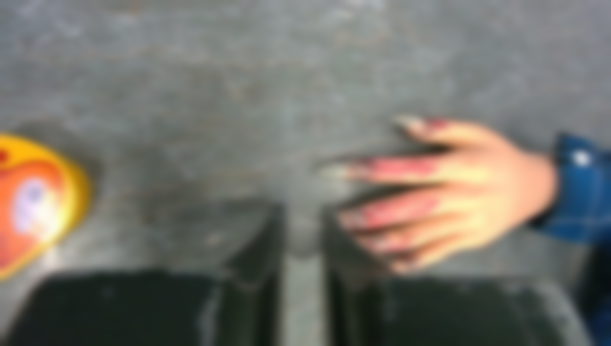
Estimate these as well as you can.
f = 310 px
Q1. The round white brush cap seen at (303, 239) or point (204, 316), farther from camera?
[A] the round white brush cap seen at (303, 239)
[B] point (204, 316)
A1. [A] the round white brush cap seen at (303, 239)

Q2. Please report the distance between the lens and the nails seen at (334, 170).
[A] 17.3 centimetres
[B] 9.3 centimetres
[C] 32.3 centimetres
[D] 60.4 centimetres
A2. [A] 17.3 centimetres

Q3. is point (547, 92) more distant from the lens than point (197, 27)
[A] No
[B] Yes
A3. [B] Yes

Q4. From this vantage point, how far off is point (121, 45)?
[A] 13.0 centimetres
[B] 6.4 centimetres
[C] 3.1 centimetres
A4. [A] 13.0 centimetres

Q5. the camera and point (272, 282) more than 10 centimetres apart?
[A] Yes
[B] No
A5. [B] No

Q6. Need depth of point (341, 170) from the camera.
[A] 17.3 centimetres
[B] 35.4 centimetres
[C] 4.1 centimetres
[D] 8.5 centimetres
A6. [A] 17.3 centimetres

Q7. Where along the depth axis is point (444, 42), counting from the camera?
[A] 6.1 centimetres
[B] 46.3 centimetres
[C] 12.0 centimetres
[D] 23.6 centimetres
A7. [D] 23.6 centimetres

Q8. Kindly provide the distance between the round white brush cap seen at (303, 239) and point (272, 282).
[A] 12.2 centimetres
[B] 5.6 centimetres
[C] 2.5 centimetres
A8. [B] 5.6 centimetres

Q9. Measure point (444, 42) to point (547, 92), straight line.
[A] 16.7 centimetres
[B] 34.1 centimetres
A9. [A] 16.7 centimetres

